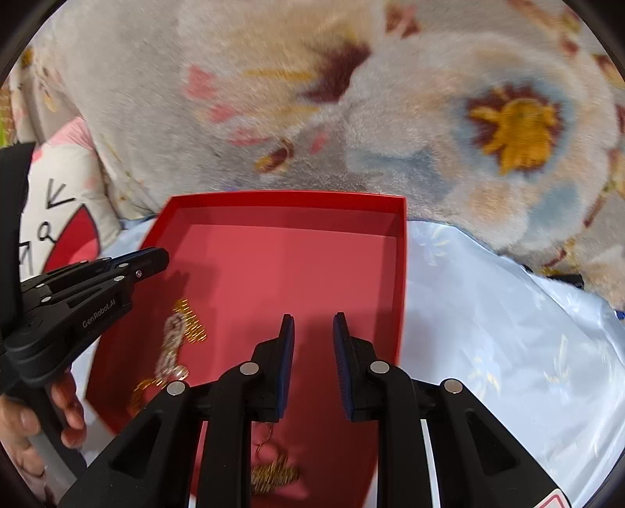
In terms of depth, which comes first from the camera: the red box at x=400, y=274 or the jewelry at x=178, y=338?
red box
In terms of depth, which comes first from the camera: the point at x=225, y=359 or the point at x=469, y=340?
point at x=469, y=340
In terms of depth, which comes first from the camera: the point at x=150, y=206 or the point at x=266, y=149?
point at x=266, y=149
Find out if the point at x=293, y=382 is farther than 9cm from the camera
yes
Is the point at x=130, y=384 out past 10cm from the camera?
yes
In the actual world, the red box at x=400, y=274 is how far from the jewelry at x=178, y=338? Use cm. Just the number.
19.1
